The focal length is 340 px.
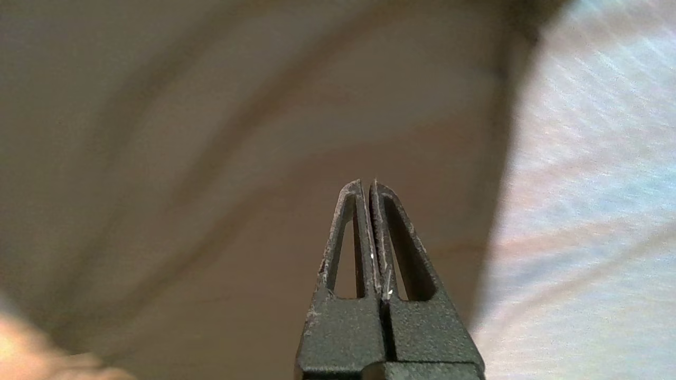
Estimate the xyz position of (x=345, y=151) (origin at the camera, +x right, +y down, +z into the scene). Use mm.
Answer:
(5, -25, 210)

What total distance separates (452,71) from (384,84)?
3.8 centimetres

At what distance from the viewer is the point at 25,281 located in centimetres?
31.3

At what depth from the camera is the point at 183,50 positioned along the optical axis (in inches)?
8.81

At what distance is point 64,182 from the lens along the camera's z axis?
27.3 centimetres

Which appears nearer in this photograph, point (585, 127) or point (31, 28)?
point (585, 127)

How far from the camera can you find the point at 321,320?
75 mm

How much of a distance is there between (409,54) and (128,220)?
241 mm

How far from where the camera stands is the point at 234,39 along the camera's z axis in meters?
0.214

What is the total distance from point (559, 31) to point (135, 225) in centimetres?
30.7

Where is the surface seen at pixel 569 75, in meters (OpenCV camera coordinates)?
(0.120, -0.061, 0.174)

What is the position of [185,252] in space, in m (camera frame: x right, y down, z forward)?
(-0.118, 0.046, 0.262)

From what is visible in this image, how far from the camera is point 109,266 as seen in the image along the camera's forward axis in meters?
0.283

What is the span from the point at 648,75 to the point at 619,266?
0.102 metres

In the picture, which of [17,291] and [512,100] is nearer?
[512,100]

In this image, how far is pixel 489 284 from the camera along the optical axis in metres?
0.206

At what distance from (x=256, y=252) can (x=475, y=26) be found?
0.199 m

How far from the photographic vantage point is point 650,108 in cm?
16.9

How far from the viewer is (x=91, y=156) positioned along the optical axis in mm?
262

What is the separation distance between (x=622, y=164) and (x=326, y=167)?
163 millimetres

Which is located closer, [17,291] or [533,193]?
[533,193]
